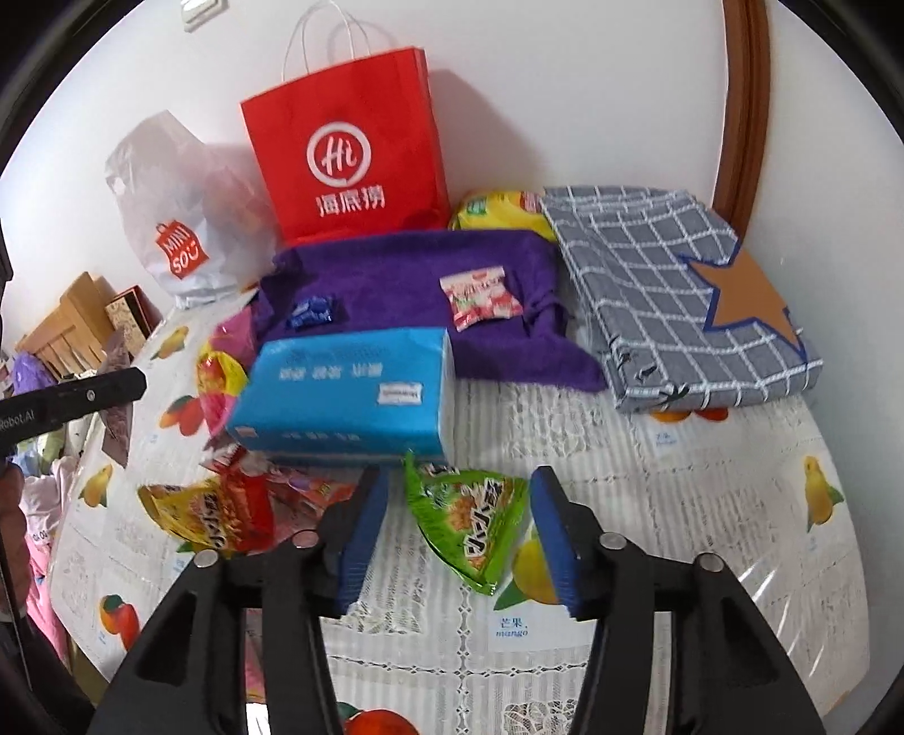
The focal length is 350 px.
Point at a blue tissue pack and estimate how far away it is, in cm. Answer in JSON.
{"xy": [353, 396], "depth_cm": 20.3}
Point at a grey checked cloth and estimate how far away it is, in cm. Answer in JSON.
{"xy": [626, 241], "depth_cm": 35.5}
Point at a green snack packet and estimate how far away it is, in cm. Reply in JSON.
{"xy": [481, 514], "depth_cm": 17.7}
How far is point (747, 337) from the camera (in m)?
0.248
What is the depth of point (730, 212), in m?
0.389
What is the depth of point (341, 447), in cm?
20.7
